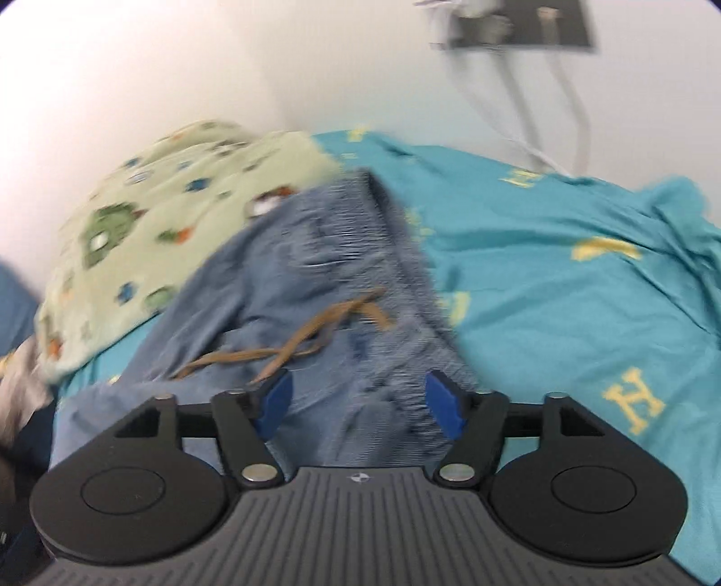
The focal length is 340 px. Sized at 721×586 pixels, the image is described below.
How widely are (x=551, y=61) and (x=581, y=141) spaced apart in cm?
10.6

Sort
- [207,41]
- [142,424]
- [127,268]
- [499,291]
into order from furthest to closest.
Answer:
[207,41], [127,268], [499,291], [142,424]

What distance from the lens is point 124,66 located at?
0.727m

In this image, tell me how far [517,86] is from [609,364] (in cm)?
34.7

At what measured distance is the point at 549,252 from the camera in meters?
0.262

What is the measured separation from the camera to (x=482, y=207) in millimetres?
320

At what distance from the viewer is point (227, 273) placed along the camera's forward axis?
0.417 metres

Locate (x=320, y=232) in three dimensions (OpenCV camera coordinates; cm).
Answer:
(-4.3, -6.2, 34.0)

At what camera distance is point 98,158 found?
0.831 metres

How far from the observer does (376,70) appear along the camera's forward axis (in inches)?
21.06

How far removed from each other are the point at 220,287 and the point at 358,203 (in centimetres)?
21.4

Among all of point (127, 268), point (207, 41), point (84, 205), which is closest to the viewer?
point (127, 268)

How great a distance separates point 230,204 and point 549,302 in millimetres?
506

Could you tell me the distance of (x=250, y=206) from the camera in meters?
0.516

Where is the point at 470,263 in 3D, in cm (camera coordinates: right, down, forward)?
(9.7, -2.7, 29.1)

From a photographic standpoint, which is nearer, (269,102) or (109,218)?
(109,218)

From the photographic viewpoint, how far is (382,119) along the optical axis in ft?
2.135

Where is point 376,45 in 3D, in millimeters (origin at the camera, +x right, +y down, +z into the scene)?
(24, -436, 473)

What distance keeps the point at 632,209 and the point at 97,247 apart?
35.65 inches

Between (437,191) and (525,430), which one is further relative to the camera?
(437,191)

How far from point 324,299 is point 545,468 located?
261 mm

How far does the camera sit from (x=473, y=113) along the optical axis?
1.428 ft

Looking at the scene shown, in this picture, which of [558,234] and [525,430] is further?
[558,234]
